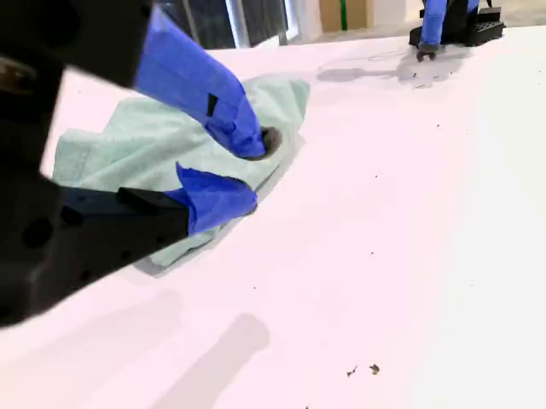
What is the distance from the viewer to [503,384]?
10.1 cm

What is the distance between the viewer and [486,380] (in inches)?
4.02

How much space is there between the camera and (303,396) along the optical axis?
0.103m

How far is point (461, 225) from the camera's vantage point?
154 millimetres

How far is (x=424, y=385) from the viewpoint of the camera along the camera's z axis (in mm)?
102

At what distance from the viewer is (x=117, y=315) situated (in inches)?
5.33

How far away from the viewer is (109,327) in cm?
13.2

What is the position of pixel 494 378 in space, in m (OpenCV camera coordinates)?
(0.055, 0.054, 0.102)

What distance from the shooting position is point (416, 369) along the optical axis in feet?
0.350

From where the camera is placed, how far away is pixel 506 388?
0.327 feet
